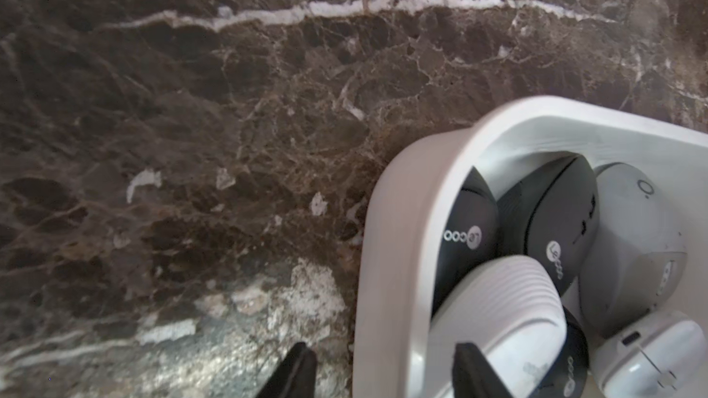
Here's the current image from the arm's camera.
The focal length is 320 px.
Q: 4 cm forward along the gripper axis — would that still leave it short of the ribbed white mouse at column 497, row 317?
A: No
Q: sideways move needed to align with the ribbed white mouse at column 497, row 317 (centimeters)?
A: Right 3.9 cm
